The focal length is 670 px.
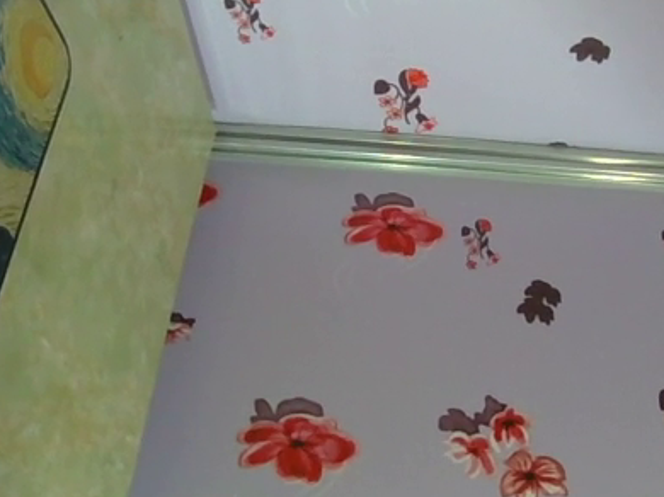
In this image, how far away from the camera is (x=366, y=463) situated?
2.189 ft

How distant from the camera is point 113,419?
0.554m

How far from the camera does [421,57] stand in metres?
0.720

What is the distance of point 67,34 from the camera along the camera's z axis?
44.9cm

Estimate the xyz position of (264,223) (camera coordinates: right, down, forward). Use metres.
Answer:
(-0.078, -0.028, 0.812)

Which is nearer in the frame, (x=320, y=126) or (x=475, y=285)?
(x=475, y=285)

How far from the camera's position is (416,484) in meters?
0.655

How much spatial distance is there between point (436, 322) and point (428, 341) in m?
0.025

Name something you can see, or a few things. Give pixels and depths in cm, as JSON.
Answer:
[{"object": "flowered wall", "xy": [537, 358], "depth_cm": 71.5}]

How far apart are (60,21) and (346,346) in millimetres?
424

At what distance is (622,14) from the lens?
2.109 feet

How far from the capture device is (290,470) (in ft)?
2.189

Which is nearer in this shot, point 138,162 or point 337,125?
point 138,162

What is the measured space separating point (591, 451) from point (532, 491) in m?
0.078

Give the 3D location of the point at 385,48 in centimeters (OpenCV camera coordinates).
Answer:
(5.8, -21.0, 71.7)

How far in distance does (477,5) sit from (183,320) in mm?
451

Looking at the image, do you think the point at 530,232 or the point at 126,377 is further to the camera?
the point at 530,232

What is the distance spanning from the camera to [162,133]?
0.633 metres
